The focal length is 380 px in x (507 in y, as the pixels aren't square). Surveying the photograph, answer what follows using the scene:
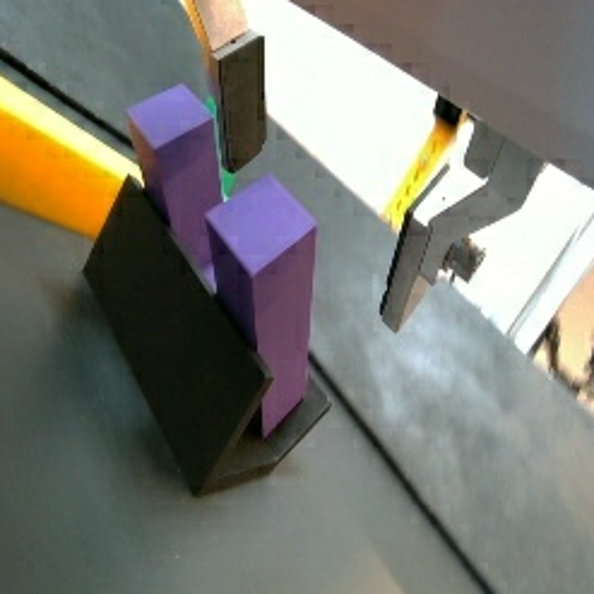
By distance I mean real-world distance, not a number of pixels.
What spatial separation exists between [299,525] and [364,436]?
0.179m

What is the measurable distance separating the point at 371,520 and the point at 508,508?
160 millimetres

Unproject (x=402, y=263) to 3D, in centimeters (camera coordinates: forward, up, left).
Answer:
(11.2, 0.7, -3.1)

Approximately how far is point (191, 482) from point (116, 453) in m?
0.031

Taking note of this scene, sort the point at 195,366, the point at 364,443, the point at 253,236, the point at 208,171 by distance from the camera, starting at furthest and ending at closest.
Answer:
the point at 364,443, the point at 208,171, the point at 195,366, the point at 253,236

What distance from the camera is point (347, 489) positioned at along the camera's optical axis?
252mm

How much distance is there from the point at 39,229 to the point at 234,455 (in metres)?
0.143

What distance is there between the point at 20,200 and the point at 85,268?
4.2cm

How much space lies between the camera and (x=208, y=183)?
0.611ft

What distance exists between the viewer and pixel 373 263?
0.462 metres

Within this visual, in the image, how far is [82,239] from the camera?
0.228 metres

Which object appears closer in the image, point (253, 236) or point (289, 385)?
point (253, 236)

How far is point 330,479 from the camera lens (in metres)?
0.244

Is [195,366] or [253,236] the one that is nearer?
[253,236]

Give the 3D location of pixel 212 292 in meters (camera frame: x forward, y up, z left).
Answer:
(0.162, 0.002, 0.036)

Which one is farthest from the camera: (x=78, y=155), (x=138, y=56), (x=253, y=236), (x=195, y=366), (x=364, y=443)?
(x=138, y=56)

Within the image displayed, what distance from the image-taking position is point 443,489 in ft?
1.084

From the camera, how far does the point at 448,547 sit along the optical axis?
31.2 centimetres

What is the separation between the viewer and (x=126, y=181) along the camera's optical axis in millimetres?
196

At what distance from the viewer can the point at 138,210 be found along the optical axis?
7.43 inches

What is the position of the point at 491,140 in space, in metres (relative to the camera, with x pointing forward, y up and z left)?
(0.089, 0.028, -0.046)

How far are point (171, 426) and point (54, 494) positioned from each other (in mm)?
54
